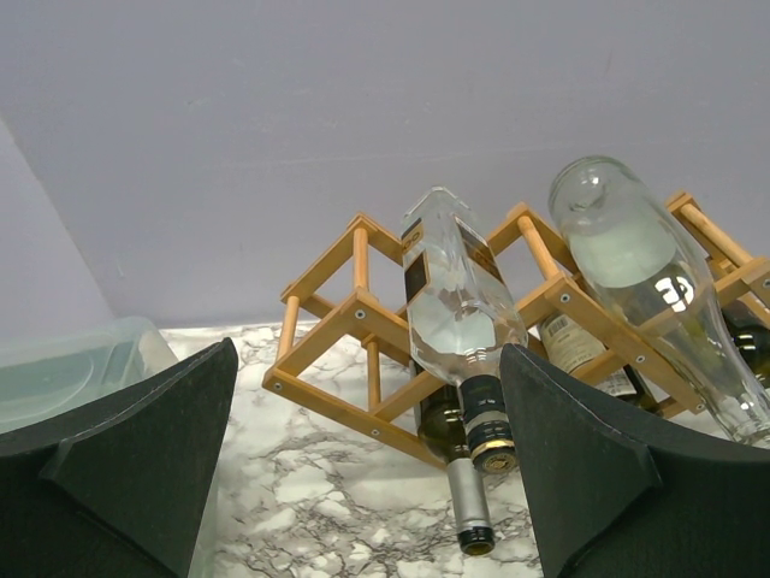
- Operator check: the brown label near (x=477, y=247) left or right of TCP?
- right
- How far are the fingers' ends from the wine rack near (x=741, y=273)? Answer in centimetres.
- 34.1 cm
- Measure how far the wine bottle near (x=570, y=346) is from the gripper's fingertips. Answer in centimetres.
- 37.2 cm
- How far ahead, along the approach direction, is the brown label near (x=477, y=247) from the gripper fingers? Answer in centimetres.
- 19.4 cm
